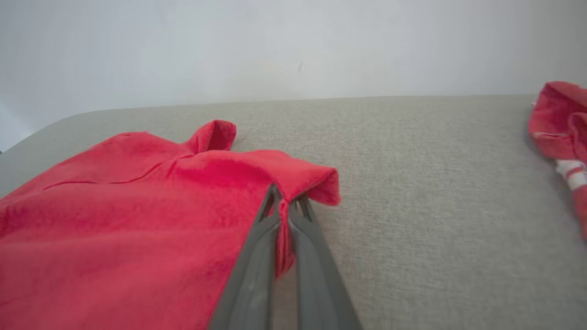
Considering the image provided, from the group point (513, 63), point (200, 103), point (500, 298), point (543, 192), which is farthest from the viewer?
point (200, 103)

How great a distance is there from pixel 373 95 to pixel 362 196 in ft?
1.149

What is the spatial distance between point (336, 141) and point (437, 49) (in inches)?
12.20

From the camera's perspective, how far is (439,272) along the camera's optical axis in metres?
0.127

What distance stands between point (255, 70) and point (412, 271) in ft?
1.549

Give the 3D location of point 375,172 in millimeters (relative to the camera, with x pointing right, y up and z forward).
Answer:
(69, 9, 190)

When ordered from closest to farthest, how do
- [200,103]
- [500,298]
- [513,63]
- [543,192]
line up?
1. [500,298]
2. [543,192]
3. [513,63]
4. [200,103]

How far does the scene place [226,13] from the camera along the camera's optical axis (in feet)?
1.340

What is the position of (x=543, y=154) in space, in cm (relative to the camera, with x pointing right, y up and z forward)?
(20.8, 2.4, 17.6)

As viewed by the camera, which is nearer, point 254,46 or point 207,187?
point 207,187

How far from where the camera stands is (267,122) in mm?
289

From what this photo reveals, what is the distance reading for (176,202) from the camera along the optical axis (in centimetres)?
18.7

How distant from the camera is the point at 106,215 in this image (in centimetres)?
18.0

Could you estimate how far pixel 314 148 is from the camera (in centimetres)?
22.7

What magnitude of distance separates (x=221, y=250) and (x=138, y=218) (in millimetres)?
83

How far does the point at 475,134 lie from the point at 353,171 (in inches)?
5.08

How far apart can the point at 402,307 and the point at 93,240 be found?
0.704ft

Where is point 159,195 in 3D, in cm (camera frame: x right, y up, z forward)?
(-11.7, -1.2, 19.2)

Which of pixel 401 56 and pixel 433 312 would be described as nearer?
pixel 433 312

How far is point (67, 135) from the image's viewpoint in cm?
37.0

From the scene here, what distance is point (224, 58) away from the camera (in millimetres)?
466

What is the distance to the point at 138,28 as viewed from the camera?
1.512 feet

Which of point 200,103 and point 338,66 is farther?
point 200,103
